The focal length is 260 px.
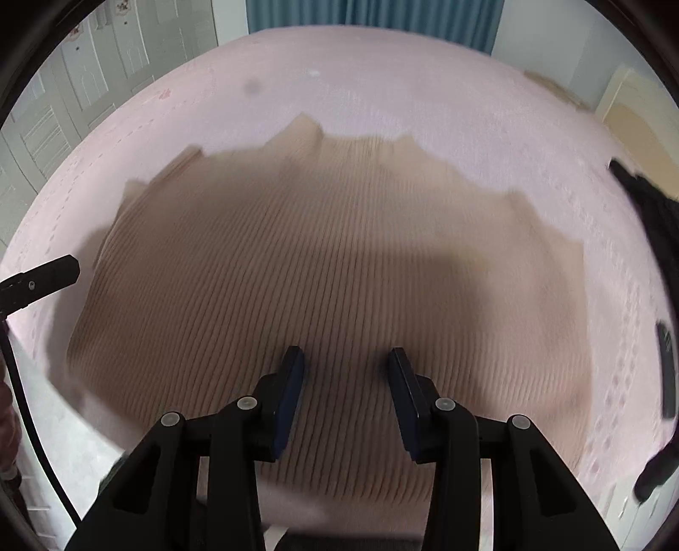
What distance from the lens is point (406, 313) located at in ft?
0.42

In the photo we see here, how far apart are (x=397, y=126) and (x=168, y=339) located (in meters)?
0.30

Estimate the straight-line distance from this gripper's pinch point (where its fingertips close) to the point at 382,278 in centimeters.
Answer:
4.6

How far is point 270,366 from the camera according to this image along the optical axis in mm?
114

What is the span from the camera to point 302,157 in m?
0.19

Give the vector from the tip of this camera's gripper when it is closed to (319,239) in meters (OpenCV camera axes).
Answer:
(-0.015, -0.064, 0.019)

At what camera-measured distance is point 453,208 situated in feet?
0.59

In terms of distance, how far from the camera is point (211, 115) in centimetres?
27.8

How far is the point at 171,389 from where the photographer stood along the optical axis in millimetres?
103

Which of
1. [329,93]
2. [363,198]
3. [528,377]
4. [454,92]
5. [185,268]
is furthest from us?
[454,92]

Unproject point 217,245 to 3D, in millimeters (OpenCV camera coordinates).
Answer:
(-77, -26, 144)

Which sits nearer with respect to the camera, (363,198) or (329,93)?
(363,198)

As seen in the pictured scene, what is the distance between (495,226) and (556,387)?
0.402ft

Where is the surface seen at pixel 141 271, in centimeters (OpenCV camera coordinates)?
(-13.0, -1.0, 13.1)

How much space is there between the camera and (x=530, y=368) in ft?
0.37

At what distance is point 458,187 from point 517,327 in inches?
5.31

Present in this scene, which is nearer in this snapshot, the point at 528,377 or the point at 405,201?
the point at 528,377

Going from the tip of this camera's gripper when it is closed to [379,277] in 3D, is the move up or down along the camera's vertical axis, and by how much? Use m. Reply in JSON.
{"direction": "up", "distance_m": 0.042}

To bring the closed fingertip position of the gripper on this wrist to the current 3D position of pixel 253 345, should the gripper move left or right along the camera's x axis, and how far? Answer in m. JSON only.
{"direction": "left", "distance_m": 0.044}

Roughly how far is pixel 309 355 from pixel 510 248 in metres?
0.15

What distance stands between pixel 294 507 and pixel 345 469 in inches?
1.27

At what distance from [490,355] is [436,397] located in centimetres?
5.8

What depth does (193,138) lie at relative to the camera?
0.25m

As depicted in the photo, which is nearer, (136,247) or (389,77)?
(136,247)

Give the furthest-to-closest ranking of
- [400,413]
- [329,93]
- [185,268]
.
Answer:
[329,93] → [185,268] → [400,413]

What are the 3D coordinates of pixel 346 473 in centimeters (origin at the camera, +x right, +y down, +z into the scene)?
(0.1, 8.0, 9.3)

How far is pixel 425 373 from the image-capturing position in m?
0.11
